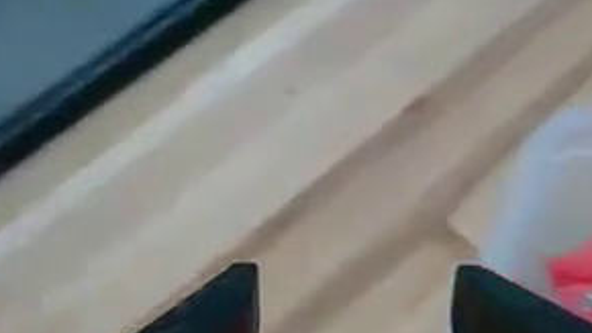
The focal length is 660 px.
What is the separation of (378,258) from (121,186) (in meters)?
0.155

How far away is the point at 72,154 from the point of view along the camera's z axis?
398 millimetres

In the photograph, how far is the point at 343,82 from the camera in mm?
382

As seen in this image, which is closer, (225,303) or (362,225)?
(225,303)

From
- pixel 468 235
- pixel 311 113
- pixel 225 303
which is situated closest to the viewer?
pixel 225 303

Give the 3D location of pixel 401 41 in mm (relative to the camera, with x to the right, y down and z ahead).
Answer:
(61, -73, 391)

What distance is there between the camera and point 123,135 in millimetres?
398

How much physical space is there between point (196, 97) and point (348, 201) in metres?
0.124

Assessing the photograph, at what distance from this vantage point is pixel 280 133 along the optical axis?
0.371 metres

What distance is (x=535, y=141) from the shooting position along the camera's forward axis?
0.331m

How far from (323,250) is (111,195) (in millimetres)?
131

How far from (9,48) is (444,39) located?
1.800 metres

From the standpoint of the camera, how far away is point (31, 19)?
1970mm

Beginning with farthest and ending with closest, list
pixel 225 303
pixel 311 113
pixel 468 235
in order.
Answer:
pixel 311 113 → pixel 468 235 → pixel 225 303

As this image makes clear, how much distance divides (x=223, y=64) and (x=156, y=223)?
0.115 metres

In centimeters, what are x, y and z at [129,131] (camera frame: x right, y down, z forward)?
(-10.1, -2.1, 39.9)

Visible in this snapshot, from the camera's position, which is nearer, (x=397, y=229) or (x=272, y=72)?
(x=397, y=229)

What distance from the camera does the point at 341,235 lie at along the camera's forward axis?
325 millimetres

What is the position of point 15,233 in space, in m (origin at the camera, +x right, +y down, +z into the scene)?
(-0.160, 0.039, 0.373)

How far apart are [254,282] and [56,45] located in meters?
1.927

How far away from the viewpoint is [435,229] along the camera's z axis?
316 mm

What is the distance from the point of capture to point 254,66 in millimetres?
406
